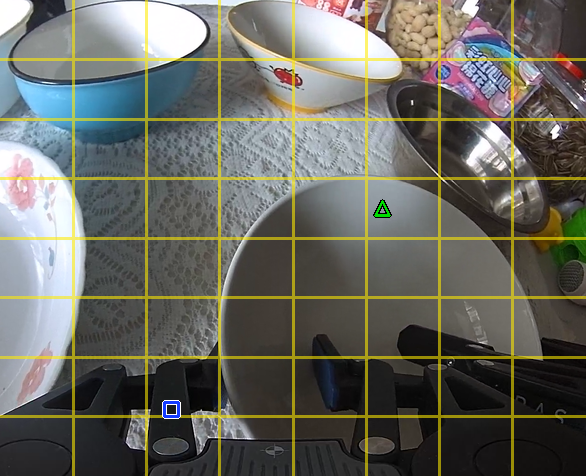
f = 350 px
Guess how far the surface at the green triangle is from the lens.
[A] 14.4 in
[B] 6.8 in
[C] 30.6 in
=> [B]
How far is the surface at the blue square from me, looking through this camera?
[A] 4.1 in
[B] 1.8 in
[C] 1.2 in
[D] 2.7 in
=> [D]
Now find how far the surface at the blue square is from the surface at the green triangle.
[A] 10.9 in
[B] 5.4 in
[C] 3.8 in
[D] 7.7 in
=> [B]
